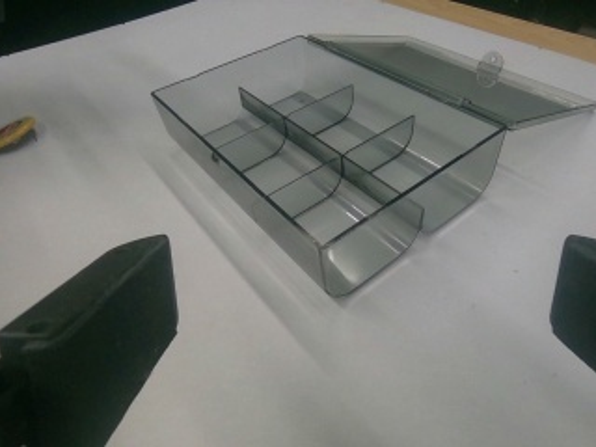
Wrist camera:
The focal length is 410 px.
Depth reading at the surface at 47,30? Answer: 523 millimeters
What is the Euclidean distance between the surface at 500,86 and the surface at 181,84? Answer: 240 millimeters
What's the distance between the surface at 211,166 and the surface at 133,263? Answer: 174 millimeters
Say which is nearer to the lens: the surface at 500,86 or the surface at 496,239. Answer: The surface at 496,239
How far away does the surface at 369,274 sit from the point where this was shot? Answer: 197 millimeters
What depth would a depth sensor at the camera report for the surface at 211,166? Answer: 244 millimeters
